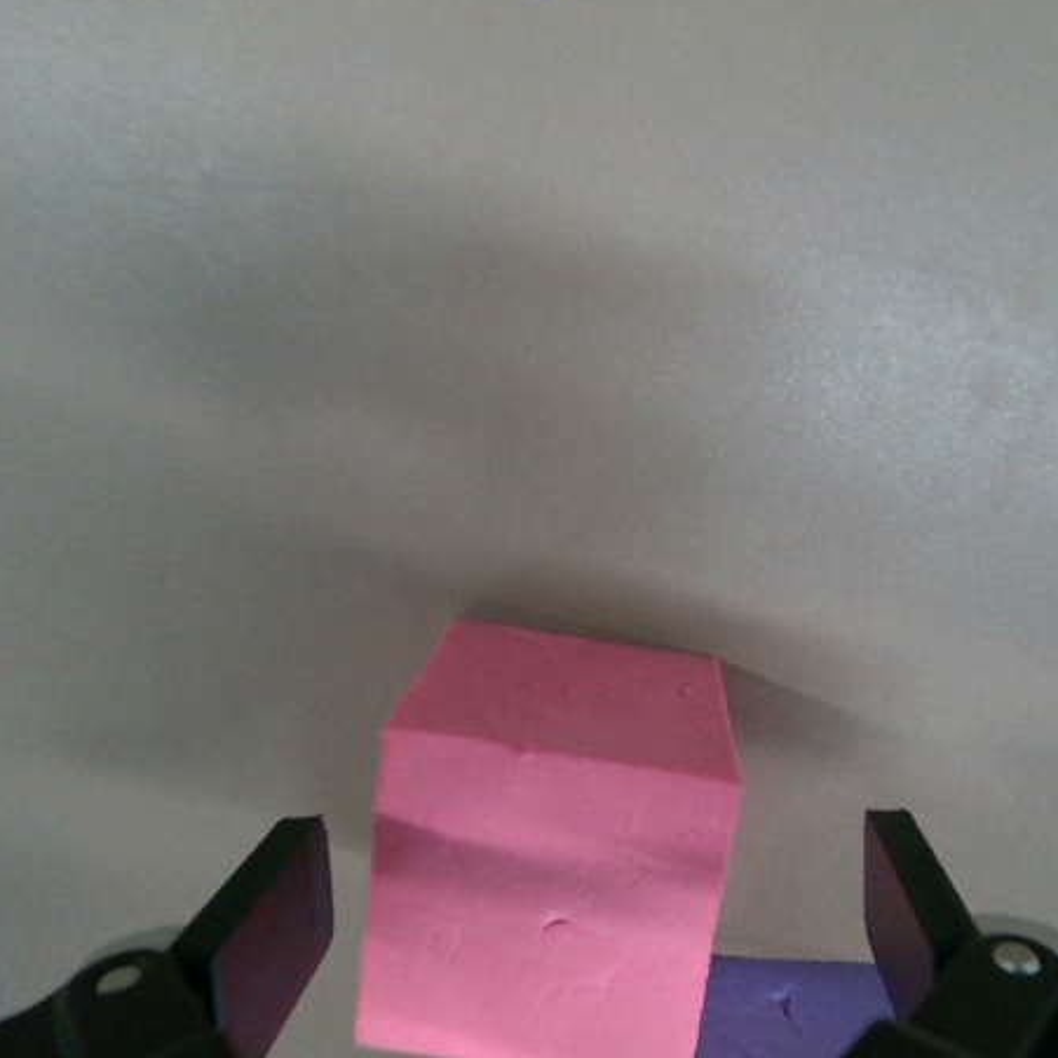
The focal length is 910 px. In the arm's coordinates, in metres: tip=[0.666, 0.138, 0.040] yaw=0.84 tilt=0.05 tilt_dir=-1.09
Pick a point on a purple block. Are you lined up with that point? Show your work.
Purple block: pixel (770, 1009)
Going straight down, the gripper lands at: (598, 828)
Offset right in the image ~ 0.035 m
Offset up in the image ~ -0.065 m
Image right, in the arm's axes = (cos(yaw), sin(yaw)) = (cos(0.84), sin(0.84)) = (0.667, 0.745)
Image up, in the arm's axes = (-sin(yaw), cos(yaw)) = (-0.745, 0.667)
Move = offset right * image right + offset up * image up = 0.035 * (0.667, 0.745) + (-0.065) * (-0.745, 0.667) = (0.072, -0.017) m
New position = tip + move = (0.666, 0.138) + (0.072, -0.017) = (0.738, 0.121) m
Distance to move = sqrt(0.072**2 + (-0.017)**2) = 0.074 m
Lined up (within 0.02 m)? 0.074 >= 0.02, so no
